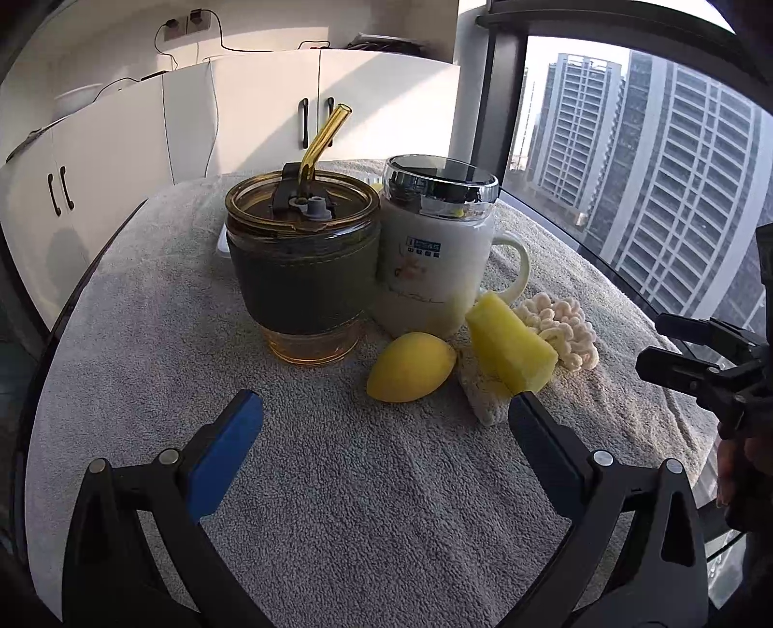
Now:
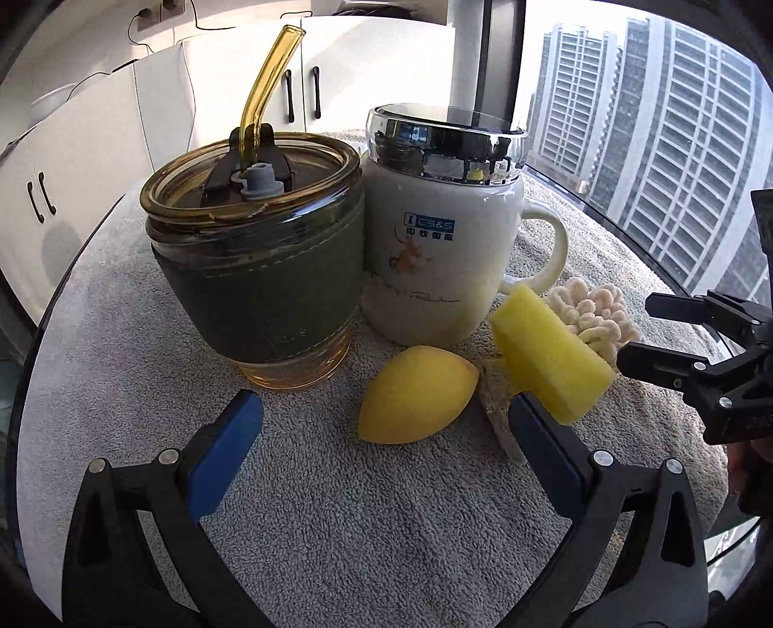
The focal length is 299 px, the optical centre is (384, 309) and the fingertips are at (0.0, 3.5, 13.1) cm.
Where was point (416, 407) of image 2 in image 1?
[409, 377]
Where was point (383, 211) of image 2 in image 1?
[392, 235]
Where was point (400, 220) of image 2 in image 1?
[403, 241]
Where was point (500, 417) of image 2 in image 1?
[473, 389]
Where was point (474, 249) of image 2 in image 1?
[454, 264]
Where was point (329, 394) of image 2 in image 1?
[342, 370]
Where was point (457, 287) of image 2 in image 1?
[441, 292]
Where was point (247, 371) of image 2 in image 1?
[281, 347]
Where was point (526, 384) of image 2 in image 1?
[493, 365]
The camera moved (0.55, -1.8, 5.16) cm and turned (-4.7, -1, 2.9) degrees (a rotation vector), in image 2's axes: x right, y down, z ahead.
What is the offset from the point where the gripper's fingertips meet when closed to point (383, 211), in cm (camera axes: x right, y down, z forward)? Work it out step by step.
Match in image 1: (392, 235)
Lens distortion: small
Corrected for the turn = (392, 235) rotated by (4.7, 1, -2.9) degrees = (393, 208)
Shift in x = 393 - 383 = 10 px
Pixels from centre = 393 - 384 = 9 px
Depth = (focal length × move right - pixels from centre × move ahead) / shift = (299 × 0.55 - 9 × 5.16) / 10 = (164.45 - 46.44) / 10 = 118.01 / 10 = 11.8 cm
Right of the camera = (x - centre x) × depth / focal length = (383 - 384) × 11.8 / 299 = 0.0 cm
Down from the camera = (y - centre y) × depth / focal length = (211 - 309) × 11.8 / 299 = -3.9 cm
Offset = (right, down, depth) - fingertips = (0.0, -3.9, 11.8) - (0.0, 3.5, 13.1) = (0.0, -7.4, -1.3) cm
Between the fingers? no
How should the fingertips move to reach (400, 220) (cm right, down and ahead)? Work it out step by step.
Match in image 1: (403, 241)
Lens distortion: small
Corrected for the turn = (403, 241) rotated by (4.7, 1, -2.9) degrees = (405, 214)
Shift in y = 214 - 220 = -6 px, too small to triangulate
Depth ≈ 11.7 cm
Right of the camera = (x - centre x) × depth / focal length = (400 - 384) × 11.7 / 299 = 0.6 cm
Down from the camera = (y - centre y) × depth / focal length = (220 - 309) × 11.7 / 299 = -3.5 cm
Offset = (right, down, depth) - fingertips = (0.6, -3.5, 11.7) - (0.0, 3.5, 13.1) = (0.6, -7.0, -1.4) cm
Between the fingers? no
